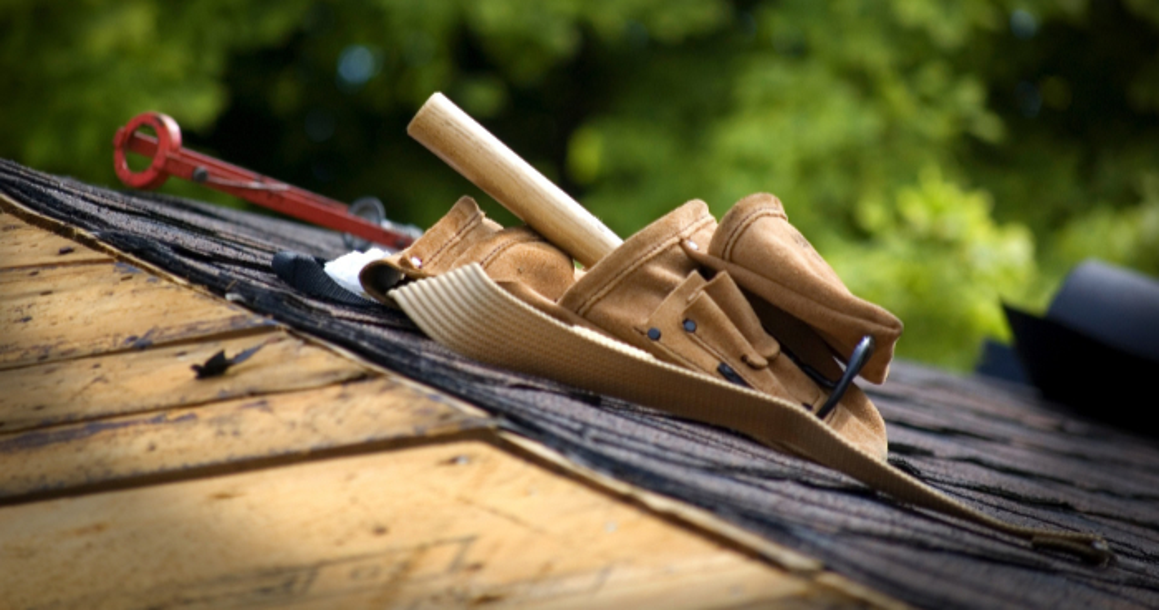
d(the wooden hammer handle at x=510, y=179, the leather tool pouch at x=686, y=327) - 180 millimeters
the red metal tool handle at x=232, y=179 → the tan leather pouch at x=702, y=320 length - 628 millimeters
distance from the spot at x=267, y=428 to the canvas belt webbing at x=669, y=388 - 280 millimeters
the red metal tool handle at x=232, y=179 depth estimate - 1523 millimeters
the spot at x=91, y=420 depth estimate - 921 millimeters
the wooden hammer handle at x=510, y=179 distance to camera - 1147 millimeters
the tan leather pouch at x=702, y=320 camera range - 1059 millimeters
